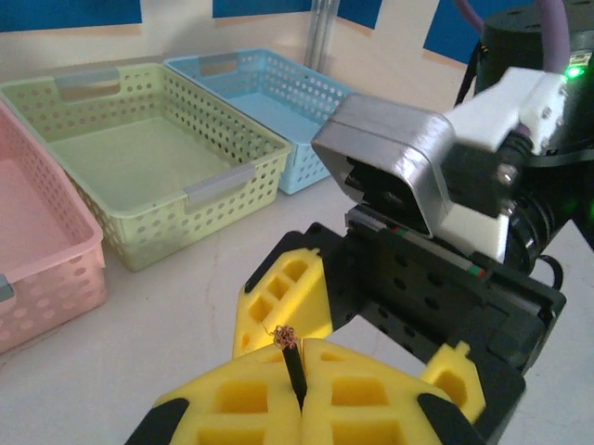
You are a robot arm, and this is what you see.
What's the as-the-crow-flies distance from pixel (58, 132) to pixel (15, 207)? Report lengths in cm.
14.1 cm
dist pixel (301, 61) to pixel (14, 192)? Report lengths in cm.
62.3 cm
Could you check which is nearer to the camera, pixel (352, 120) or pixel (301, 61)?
pixel (352, 120)
